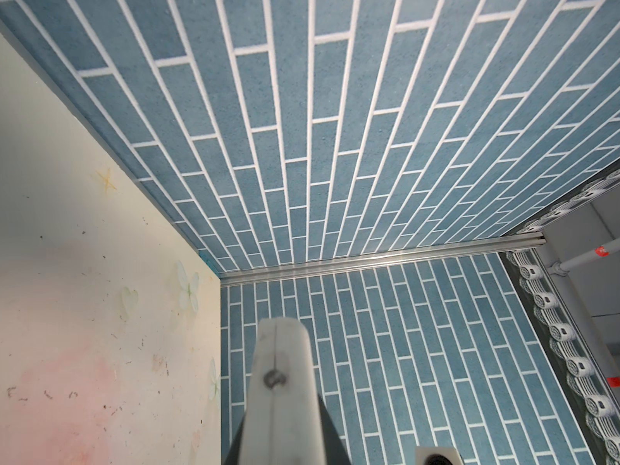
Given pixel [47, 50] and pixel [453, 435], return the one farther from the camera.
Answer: Pixel [453, 435]
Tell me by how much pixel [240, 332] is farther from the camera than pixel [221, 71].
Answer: Approximately 16.8 in
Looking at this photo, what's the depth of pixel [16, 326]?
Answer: Approximately 6.5 in
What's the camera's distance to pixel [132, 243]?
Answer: Approximately 12.7 in
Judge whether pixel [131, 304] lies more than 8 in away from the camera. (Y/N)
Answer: Y
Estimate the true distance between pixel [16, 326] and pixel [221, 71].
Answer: Approximately 11.2 in
